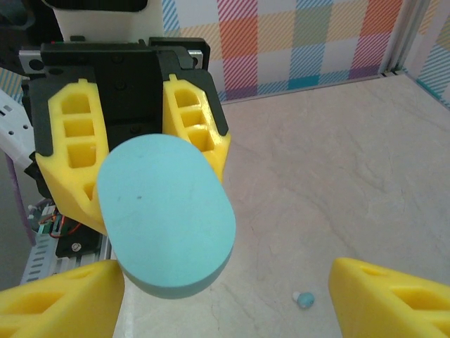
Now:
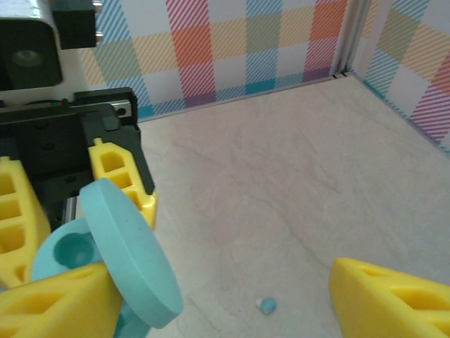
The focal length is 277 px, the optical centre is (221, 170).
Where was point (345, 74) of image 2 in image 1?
[396, 72]
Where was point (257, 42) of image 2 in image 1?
[304, 36]
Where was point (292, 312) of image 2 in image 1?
[331, 309]
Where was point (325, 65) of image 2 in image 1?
[374, 62]
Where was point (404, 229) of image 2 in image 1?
out of view
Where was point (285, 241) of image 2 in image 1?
[325, 237]
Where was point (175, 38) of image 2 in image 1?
[222, 29]
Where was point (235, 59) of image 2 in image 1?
[280, 53]
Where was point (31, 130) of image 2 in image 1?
moved
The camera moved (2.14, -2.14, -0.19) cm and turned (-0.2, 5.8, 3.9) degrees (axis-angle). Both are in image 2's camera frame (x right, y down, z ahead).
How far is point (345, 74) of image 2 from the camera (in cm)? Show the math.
In image 1: (396, 72)
Lens distortion: small
With the camera's turn undone = (396, 72) rotated by (0.2, -5.8, -3.9) degrees = (353, 66)
Disparity in x = 353 - 345 = 8 px, too small to triangulate
Depth by eye ≈ 78.3 cm
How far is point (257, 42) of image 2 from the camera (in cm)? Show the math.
In image 1: (304, 36)
Lens distortion: small
With the camera's turn undone = (304, 36) rotated by (0.2, -5.8, -3.9) degrees = (265, 34)
Disparity in x = 265 - 257 = 8 px, too small to triangulate
Depth by eye ≈ 68.1 cm
